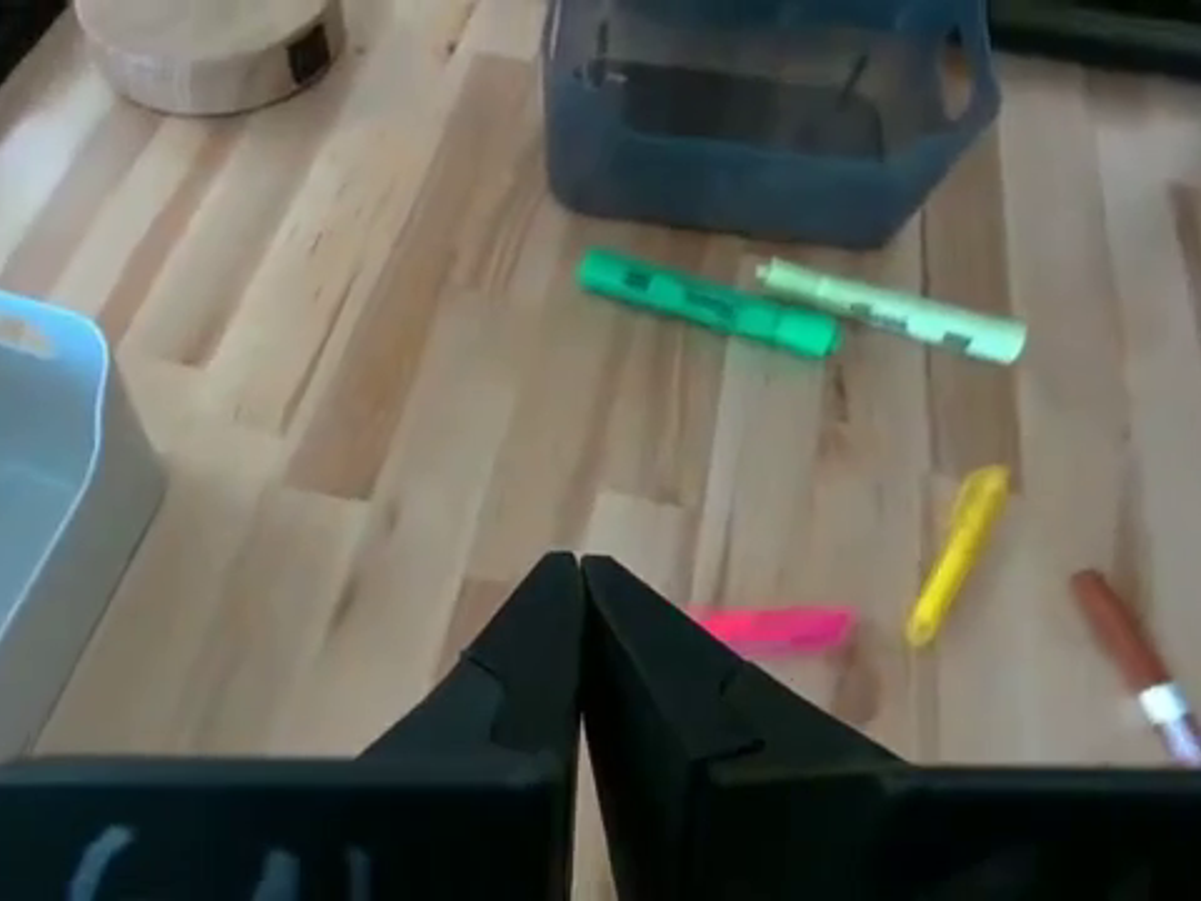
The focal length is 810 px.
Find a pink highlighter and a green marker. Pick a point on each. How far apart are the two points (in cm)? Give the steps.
Pink highlighter: at (796, 629), depth ≈ 30.0 cm
Green marker: at (636, 284), depth ≈ 37.4 cm
Gap in the image plane ≈ 15.2 cm
Depth gap = 37.4 − 30.0 = 7.4 cm
Total distance = √(gap in the image plane² + depth gap²) = √(15.2² + 7.4²) = 16.9 cm
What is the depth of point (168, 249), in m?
0.388
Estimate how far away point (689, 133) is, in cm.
43.3
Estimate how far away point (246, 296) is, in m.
0.375
